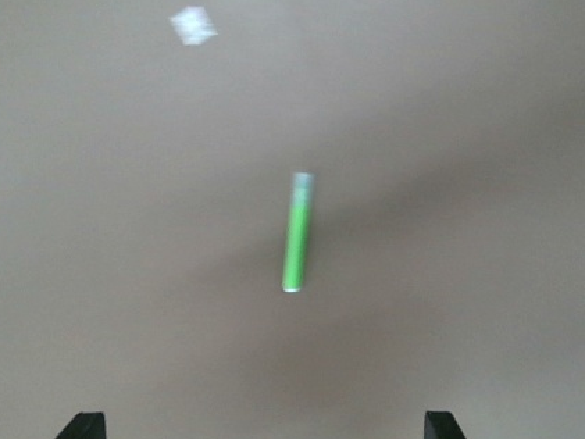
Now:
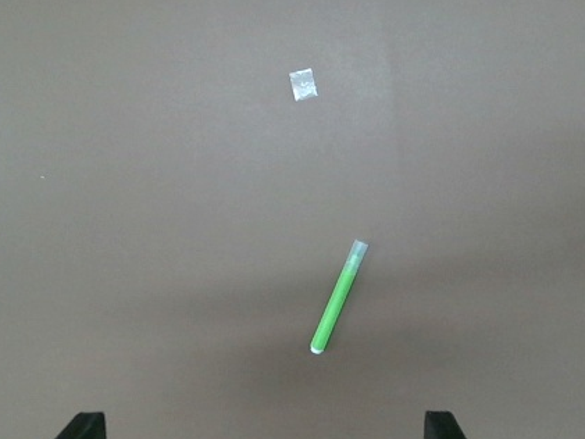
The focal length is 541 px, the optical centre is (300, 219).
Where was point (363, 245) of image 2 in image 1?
[306, 176]
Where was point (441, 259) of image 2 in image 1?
[390, 165]
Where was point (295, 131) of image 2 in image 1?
[201, 78]
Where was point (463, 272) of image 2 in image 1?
[416, 173]
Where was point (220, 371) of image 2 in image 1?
[209, 330]
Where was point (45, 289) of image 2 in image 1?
[19, 302]
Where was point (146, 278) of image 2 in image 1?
[109, 265]
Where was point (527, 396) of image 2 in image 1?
[511, 274]
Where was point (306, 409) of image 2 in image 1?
[301, 341]
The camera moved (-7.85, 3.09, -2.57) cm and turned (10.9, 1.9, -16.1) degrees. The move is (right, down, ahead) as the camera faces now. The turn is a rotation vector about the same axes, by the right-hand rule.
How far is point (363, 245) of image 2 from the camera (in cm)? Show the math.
In image 1: (306, 176)
Lens distortion: small
Without the rotation = (306, 176) rotated by (-10.9, -1.9, 16.1) degrees = (286, 279)
Shift in x = 286 - 363 = -77 px
Pixels from centre = 286 - 300 = -14 px
Depth = (focal length * move right - pixels from centre * move ahead) / shift = (541 * (-7.85) - (-14) * (-2.57)) / (-77) = (-4246.85 - 35.98) / (-77) = -4282.83 / (-77) = 55.6 cm
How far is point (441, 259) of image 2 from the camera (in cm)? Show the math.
In image 1: (390, 165)
Lens distortion: small
Without the rotation = (390, 165) rotated by (-10.9, -1.9, 16.1) degrees = (369, 291)
Shift in x = 369 - 441 = -72 px
Pixels from centre = 369 - 300 = 69 px
Depth = (focal length * move right - pixels from centre * move ahead) / shift = (541 * (-7.85) - 69 * (-2.57)) / (-72) = (-4246.85 - (-177.33)) / (-72) = -4069.52 / (-72) = 56.5 cm
